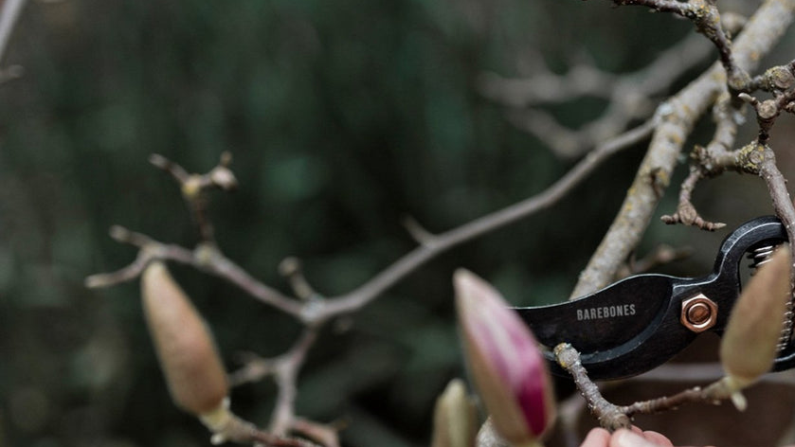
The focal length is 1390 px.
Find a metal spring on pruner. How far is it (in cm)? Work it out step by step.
Pixel: (790, 306)
Endpoints: (760, 247), (791, 339)
Size in the image = sqrt((791 - 760)**2 + (339 - 247)**2) = 97 px
Real size ~ 3.9 cm
Depth = focal length * real size / size in the image = 1390 * 3.9 / 97 = 55.9 cm
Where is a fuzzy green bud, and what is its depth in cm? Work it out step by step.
Pixel: (185, 346)
Endpoints: (150, 264), (213, 425)
Size in the image = sqrt((213 - 150)**2 + (425 - 264)**2) = 173 px
Real size ~ 5.5 cm
Depth = focal length * real size / size in the image = 1390 * 5.5 / 173 = 44.2 cm
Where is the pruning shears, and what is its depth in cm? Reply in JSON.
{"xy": [692, 309], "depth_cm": 55.3}
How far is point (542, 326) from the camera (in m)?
0.544
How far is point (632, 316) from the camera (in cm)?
55.7
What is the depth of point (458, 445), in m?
0.418
